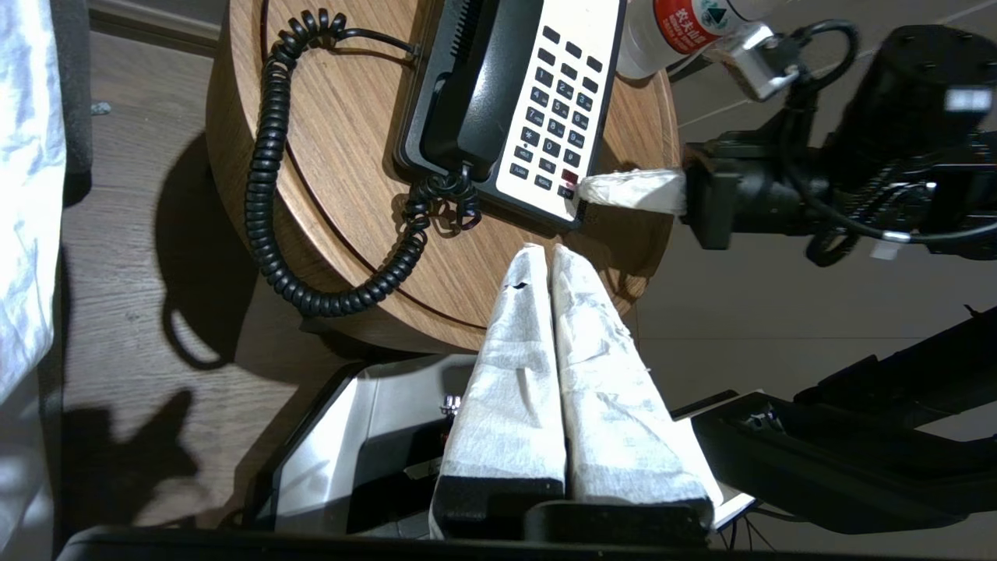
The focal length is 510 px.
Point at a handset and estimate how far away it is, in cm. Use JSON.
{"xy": [493, 45], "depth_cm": 31.9}
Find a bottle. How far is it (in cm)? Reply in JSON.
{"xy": [670, 26], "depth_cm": 41.9}
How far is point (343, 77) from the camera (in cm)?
33.1
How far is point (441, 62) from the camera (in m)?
0.330
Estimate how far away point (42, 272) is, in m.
0.261
